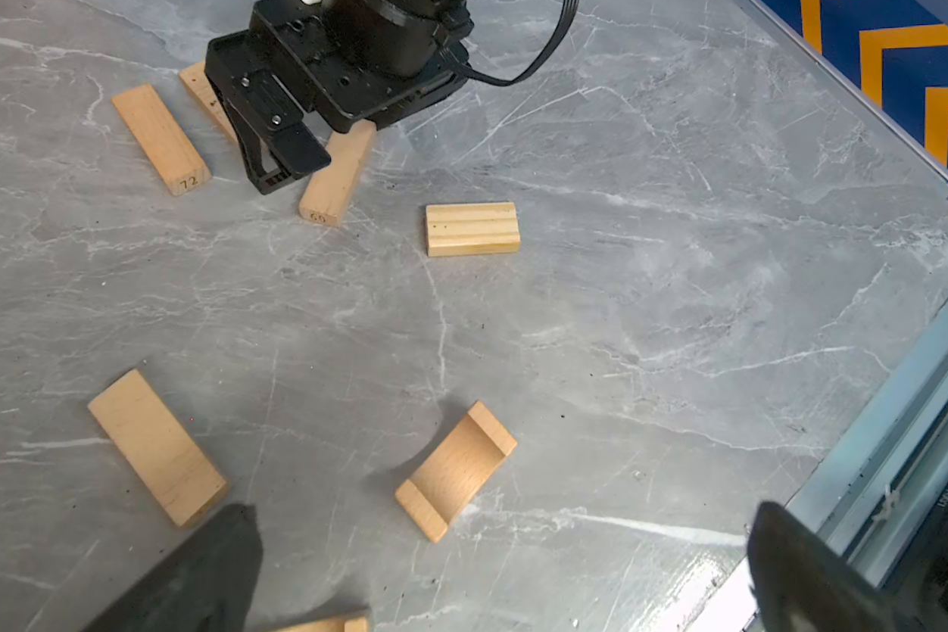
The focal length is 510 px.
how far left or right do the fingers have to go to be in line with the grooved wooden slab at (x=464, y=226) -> Left by 23 mm.
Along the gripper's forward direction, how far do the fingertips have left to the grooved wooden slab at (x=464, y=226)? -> 237 mm.
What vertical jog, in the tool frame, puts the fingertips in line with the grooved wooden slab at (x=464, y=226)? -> Down by 53 mm.
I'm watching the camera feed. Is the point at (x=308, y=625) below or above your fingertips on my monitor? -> Below.
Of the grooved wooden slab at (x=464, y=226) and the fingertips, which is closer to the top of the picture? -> The grooved wooden slab at (x=464, y=226).
